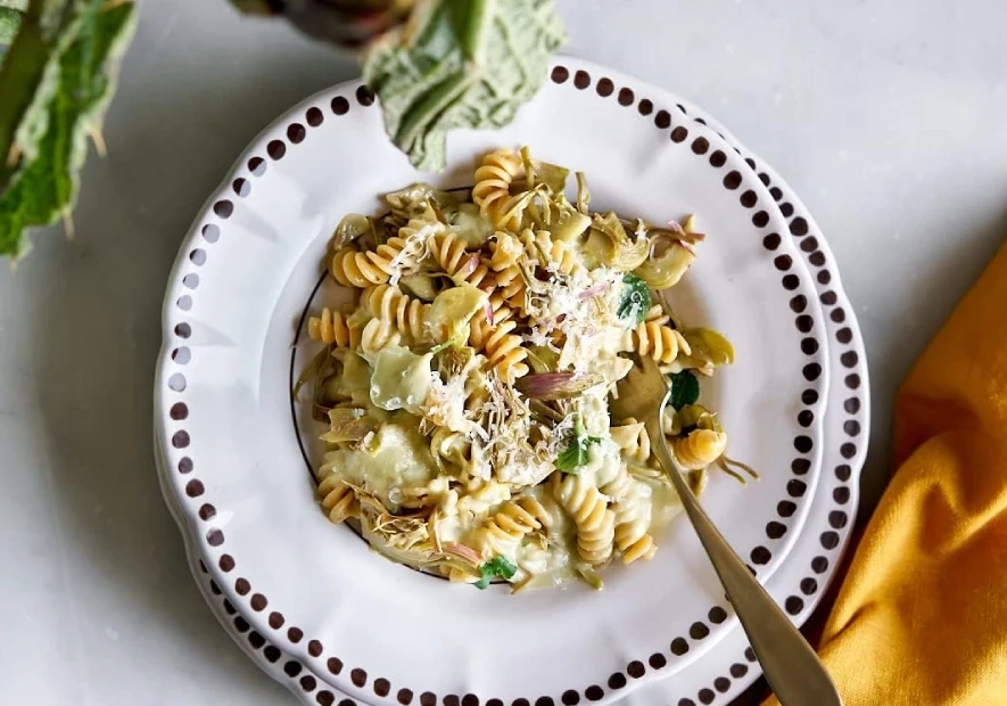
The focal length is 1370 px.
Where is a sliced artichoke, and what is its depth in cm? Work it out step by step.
Pixel: (556, 385)
Edge pixels: (514, 386), (603, 380)
Size in pixels = sqrt((603 - 514)^2 + (386 - 380)^2) = 89 px
True size ≈ 3.3 cm
Depth = focal length * true size / size in pixels = 1370 * 3.3 / 89 = 50.8 cm
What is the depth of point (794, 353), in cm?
51.3
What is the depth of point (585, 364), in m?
0.510
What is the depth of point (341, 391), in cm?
50.7
